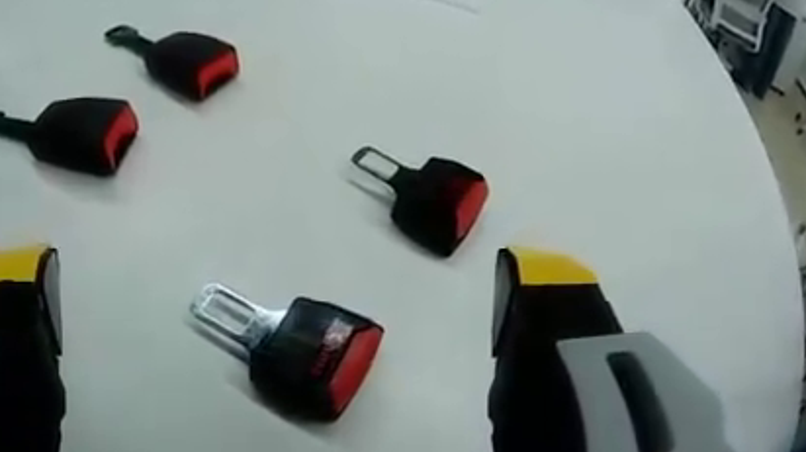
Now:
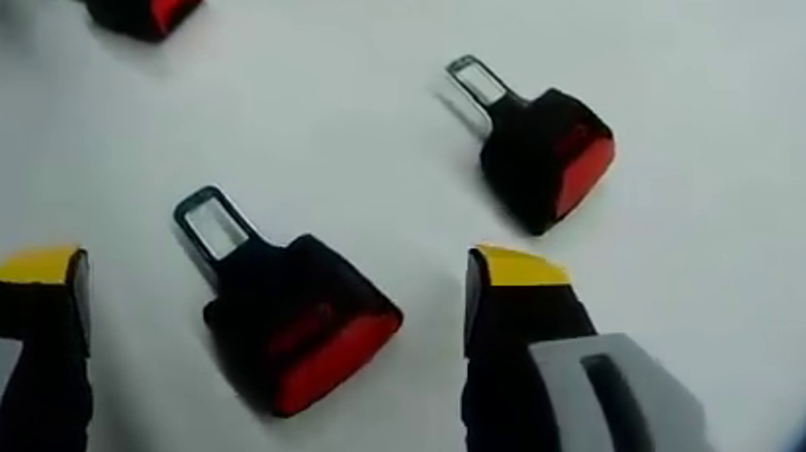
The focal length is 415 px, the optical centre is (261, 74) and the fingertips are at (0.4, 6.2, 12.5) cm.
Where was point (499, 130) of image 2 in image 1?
[402, 195]
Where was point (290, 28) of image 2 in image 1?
[217, 148]
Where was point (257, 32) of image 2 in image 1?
[189, 155]
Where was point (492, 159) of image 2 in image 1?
[400, 216]
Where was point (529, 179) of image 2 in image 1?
[432, 222]
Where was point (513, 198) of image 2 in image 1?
[423, 237]
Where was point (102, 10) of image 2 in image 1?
[49, 152]
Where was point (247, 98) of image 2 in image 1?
[204, 212]
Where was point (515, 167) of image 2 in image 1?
[419, 217]
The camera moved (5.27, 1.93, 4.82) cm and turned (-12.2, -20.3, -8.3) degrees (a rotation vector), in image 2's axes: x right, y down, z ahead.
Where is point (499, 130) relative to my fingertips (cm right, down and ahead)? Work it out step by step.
In image 1: (402, 195)
Lens distortion: too large to triangulate
Depth by eye ≈ 14.7 cm
Right of the camera ≈ 9.6 cm
Down from the camera ≈ 2.2 cm
From the fingertips = (right, down, depth) − fingertips = (9.6, 2.2, 14.7) − (0.4, 6.2, 12.5) = (9.2, -4.0, 2.2) cm
Between the fingers? no
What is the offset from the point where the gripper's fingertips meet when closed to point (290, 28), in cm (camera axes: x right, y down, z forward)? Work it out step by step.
In image 1: (217, 148)
Lens distortion: small
With the camera's turn undone = (217, 148) rotated by (12.2, 20.3, 8.3) degrees = (362, 63)
Shift in x = 362 − 290 = 72 px
Pixels from centre = 362 − 261 = 101 px
Depth = (focal length × move right − pixels from centre × move ahead) ÷ shift = (415 × 5.27 − 101 × 4.82) ÷ 72 = (2187.05 − 486.82) ÷ 72 = 1700.23 ÷ 72 = 23.6 cm
Right of the camera = (x − centre x) × depth ÷ focal length = (290 − 261) × 23.6 ÷ 415 = 1.6 cm
Down from the camera = (y − centre y) × depth ÷ focal length = (28 − 74) × 23.6 ÷ 415 = -2.6 cm
From the fingertips = (right, down, depth) − fingertips = (1.6, -2.6, 23.6) − (0.4, 6.2, 12.5) = (1.2, -8.8, 11.1) cm
Between the fingers? no
